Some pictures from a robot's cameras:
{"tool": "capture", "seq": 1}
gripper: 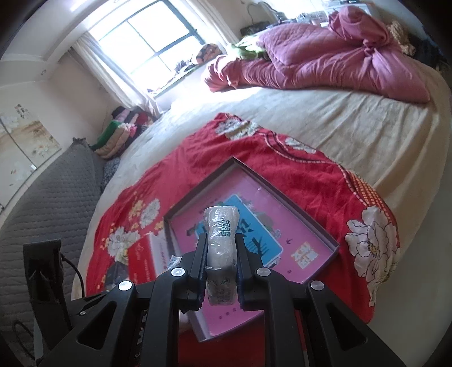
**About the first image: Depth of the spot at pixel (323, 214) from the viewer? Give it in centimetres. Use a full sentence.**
The spot at pixel (323, 214) lies at roughly 22.6 cm from the camera.

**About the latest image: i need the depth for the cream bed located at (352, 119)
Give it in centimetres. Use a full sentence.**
The cream bed located at (352, 119) is at a depth of 29.5 cm.

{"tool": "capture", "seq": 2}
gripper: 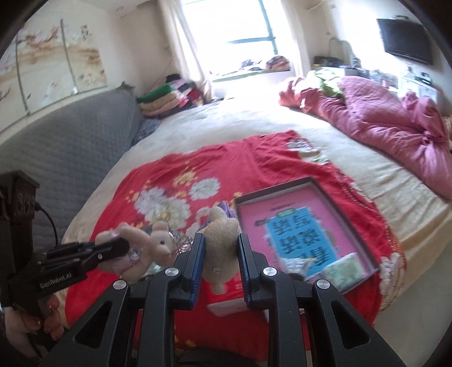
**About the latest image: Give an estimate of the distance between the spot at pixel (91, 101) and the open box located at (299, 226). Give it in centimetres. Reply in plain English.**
Straight-line distance, the spot at pixel (91, 101) to the open box located at (299, 226): 159.9 cm.

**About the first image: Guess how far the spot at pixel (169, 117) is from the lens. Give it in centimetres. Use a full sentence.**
The spot at pixel (169, 117) sits 137.2 cm from the camera.

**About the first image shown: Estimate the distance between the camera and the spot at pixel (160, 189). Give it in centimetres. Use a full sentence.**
The spot at pixel (160, 189) sits 58.4 cm from the camera.

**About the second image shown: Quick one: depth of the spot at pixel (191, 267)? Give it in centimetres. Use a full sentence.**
The picture puts the spot at pixel (191, 267) at a depth of 8.2 cm.

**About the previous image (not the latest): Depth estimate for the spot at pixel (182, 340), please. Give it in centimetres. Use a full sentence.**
Looking through the camera, the spot at pixel (182, 340) is about 21.8 cm away.

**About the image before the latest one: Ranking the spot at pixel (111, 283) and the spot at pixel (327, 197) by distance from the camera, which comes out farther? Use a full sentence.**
Between the spot at pixel (111, 283) and the spot at pixel (327, 197), the more distant from the lens is the spot at pixel (111, 283).

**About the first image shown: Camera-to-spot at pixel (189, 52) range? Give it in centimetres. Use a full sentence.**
The camera sees the spot at pixel (189, 52) at a depth of 261.7 cm.

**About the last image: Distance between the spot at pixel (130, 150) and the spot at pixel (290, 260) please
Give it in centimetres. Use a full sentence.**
The segment joining the spot at pixel (130, 150) and the spot at pixel (290, 260) has a length of 127.8 cm.

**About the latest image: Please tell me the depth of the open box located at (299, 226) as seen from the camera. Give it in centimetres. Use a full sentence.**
The open box located at (299, 226) has a depth from the camera of 35.7 cm.

